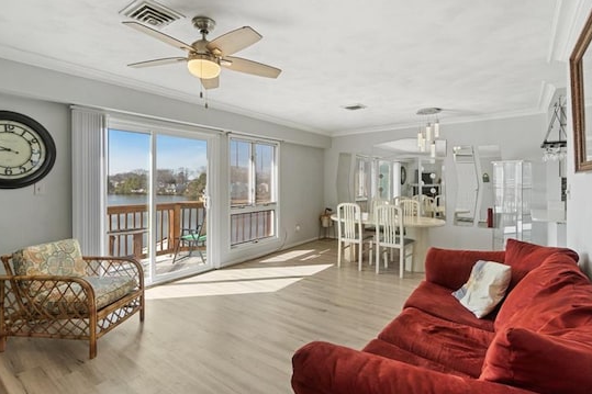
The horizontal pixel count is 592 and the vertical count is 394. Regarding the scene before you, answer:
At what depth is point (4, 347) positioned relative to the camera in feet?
7.93

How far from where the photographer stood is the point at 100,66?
9.63 ft

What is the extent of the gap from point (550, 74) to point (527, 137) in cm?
201

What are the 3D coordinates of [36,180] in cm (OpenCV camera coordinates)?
(-244, -16, 293)

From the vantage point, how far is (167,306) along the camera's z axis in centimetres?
330

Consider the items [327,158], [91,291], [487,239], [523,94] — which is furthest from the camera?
[327,158]

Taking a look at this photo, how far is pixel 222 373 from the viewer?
7.05 feet

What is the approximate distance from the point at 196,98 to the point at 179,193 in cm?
129

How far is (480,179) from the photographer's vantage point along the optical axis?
5.42 metres

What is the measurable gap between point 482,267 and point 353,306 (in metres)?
1.43

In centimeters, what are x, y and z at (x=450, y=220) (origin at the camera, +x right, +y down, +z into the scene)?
(281, 41, 572)

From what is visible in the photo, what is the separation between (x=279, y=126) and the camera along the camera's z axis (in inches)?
220

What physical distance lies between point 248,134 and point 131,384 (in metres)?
3.70

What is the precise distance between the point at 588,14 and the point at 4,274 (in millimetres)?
4351

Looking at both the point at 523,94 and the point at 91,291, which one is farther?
the point at 523,94

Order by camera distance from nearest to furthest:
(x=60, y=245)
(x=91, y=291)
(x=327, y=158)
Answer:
(x=91, y=291), (x=60, y=245), (x=327, y=158)

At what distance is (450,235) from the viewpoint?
18.8ft

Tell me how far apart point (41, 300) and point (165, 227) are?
1876 millimetres

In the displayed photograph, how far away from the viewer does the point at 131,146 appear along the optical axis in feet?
12.2

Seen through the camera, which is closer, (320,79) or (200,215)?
(320,79)

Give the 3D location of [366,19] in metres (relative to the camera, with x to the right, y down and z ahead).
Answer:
(0.47, -1.21, 2.09)

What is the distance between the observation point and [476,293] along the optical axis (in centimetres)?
214

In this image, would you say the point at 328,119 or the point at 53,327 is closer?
the point at 53,327
